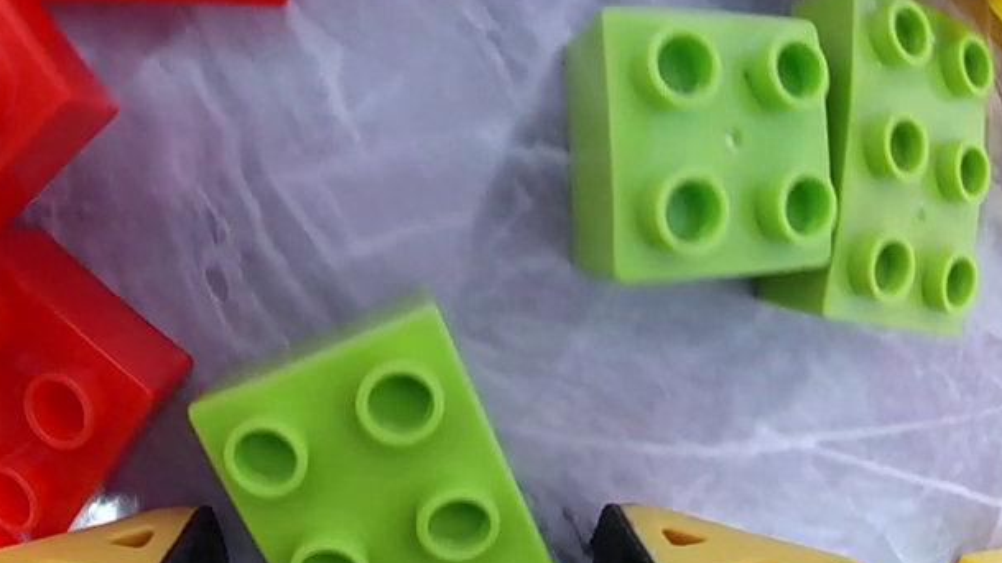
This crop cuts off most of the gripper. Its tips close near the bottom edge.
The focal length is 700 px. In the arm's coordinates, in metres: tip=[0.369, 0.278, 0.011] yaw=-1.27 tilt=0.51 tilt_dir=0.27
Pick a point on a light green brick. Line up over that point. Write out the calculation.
Light green brick: pixel (392, 466)
Where the gripper would land: (416, 540)
Offset right in the picture ≈ -0.004 m
Offset up in the picture ≈ 0.018 m
Picture right, in the arm's axes = (cos(yaw), sin(yaw)) = (cos(-1.27), sin(-1.27)) = (0.296, -0.955)
Picture up, in the arm's axes = (-sin(yaw), cos(yaw)) = (0.955, 0.296)
Move = offset right · picture right + offset up · picture up = -0.004 · (0.296, -0.955) + 0.018 · (0.955, 0.296) = (0.016, 0.009) m
New position = tip + move = (0.369, 0.278) + (0.016, 0.009) = (0.385, 0.287) m
Length of the move = √(0.016² + 0.009²) = 0.018 m
Lined up already (within 0.02 m)? 0.018 < 0.02, so yes
